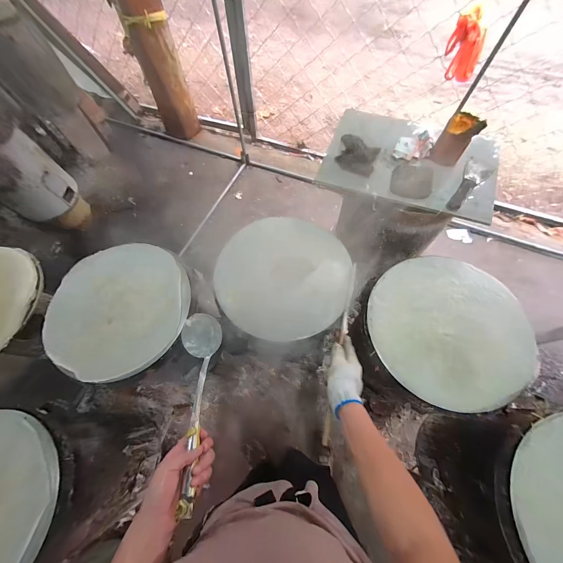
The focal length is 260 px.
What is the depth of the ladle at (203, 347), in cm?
48.0
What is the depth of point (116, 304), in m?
0.672
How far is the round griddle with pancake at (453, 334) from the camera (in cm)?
64.7
